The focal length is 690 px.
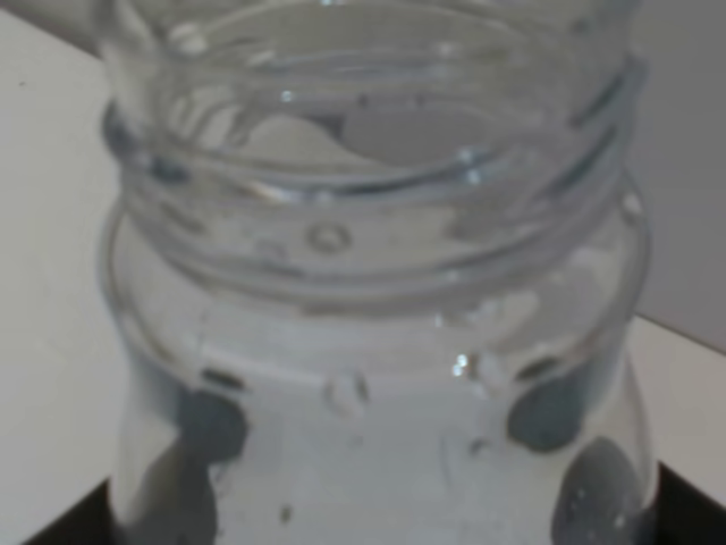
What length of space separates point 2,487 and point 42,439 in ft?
0.07

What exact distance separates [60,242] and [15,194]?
38 mm

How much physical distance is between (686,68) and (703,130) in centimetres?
3.0

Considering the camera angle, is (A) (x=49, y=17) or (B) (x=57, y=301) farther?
(A) (x=49, y=17)

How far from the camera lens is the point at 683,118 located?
317mm

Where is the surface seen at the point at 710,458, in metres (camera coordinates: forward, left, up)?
(0.342, -0.169, -0.090)

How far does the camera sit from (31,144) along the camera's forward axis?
1.214 ft

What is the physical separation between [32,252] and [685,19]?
0.31 m

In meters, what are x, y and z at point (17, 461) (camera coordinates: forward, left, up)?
(0.255, 0.127, -0.069)

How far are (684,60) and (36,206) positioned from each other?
0.31 meters

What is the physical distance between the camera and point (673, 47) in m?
0.30

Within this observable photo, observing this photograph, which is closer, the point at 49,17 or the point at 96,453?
the point at 96,453

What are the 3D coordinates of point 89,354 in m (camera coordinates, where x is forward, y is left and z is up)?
(0.295, 0.117, -0.034)

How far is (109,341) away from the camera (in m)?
0.30

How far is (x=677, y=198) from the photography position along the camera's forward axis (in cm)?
34.0

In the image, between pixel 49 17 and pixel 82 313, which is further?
pixel 49 17

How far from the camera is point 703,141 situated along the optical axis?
31.9cm

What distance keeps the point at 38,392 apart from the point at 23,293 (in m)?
0.05

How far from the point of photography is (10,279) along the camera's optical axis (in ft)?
1.01

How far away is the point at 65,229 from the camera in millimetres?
337

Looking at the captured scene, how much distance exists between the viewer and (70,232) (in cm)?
33.7
